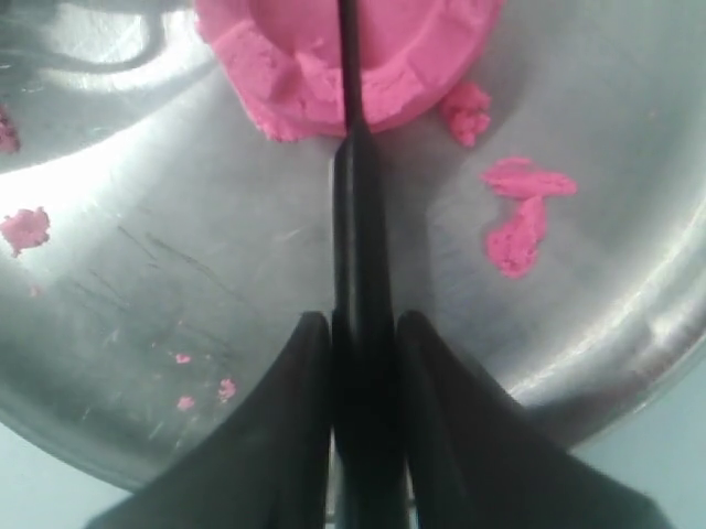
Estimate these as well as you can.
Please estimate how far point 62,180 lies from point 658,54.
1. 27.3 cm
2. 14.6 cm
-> 2. 14.6 cm
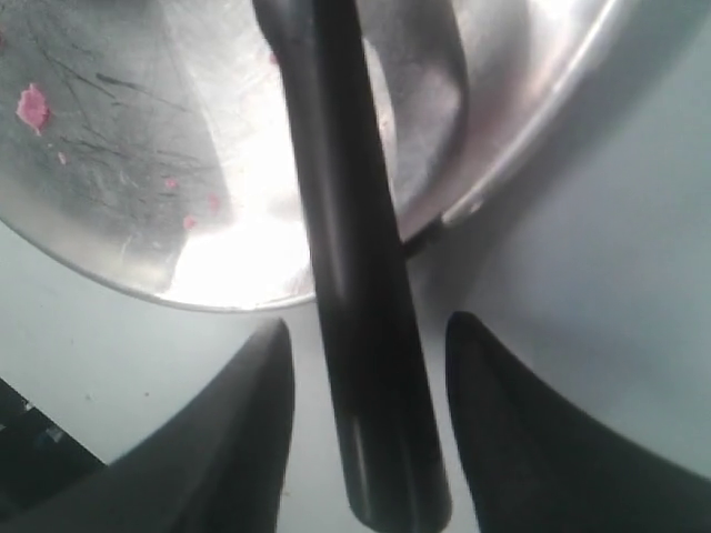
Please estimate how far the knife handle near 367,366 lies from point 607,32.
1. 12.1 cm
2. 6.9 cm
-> 2. 6.9 cm
